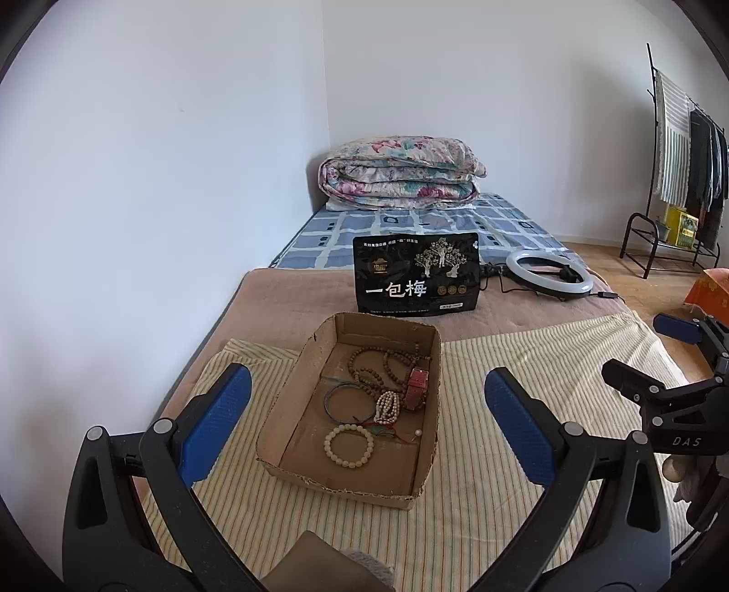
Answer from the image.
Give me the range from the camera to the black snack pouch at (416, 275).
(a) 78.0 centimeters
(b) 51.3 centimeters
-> b
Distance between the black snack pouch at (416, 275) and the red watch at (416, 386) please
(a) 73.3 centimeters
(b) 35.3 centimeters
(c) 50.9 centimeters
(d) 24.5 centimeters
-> d
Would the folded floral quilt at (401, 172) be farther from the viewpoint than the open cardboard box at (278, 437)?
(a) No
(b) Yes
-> b
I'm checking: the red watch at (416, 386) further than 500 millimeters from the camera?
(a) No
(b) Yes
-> a
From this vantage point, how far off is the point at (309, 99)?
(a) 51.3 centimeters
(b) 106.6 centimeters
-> b
